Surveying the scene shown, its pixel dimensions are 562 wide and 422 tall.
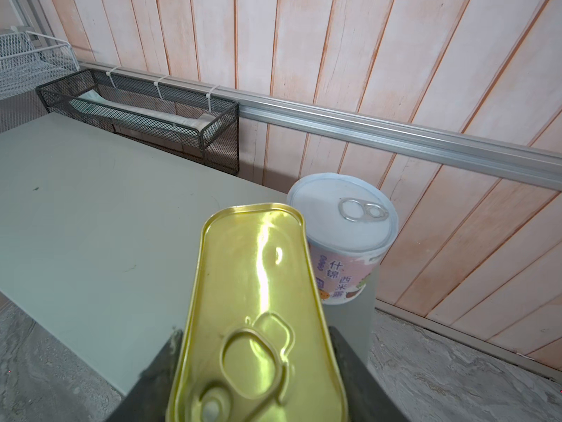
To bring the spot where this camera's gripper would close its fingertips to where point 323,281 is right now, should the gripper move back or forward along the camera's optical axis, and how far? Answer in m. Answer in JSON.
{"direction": "forward", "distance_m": 0.076}

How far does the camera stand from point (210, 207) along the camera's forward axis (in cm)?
24.6

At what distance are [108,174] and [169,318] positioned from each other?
20.0cm

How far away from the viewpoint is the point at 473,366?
525 mm

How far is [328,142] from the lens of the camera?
42.1cm

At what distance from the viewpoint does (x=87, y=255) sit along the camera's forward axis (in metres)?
0.19

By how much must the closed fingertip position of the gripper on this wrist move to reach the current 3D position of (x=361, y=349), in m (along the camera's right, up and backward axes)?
(0.068, -0.041, -0.079)

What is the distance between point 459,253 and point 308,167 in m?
0.31

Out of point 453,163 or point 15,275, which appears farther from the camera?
point 453,163

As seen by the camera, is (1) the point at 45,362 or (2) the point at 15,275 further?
(1) the point at 45,362

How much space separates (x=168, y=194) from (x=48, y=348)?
1.545 feet

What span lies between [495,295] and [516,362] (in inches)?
6.64

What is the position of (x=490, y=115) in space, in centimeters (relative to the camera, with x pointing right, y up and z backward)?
(26.4, 11.4, -33.6)

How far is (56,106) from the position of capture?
1.157 ft

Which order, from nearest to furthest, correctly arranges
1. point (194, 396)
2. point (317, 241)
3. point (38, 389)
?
1. point (194, 396)
2. point (317, 241)
3. point (38, 389)

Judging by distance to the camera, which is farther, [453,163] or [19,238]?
[453,163]

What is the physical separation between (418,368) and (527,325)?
0.721ft

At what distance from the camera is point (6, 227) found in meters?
0.20

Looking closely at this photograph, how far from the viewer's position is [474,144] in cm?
33.7

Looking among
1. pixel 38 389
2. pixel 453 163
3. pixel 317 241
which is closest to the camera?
pixel 317 241

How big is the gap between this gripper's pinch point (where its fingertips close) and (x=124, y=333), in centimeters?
11.9

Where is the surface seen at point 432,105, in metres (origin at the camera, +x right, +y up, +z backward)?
(0.203, 0.135, -0.347)

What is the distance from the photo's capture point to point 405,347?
52.8 cm

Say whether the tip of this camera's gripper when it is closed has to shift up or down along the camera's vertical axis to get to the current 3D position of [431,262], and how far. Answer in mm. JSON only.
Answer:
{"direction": "down", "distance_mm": 45}

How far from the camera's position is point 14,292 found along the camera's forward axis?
0.16 meters

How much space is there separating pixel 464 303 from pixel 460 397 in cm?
16.1

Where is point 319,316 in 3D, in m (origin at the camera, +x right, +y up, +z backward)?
(0.013, -0.037, -0.091)
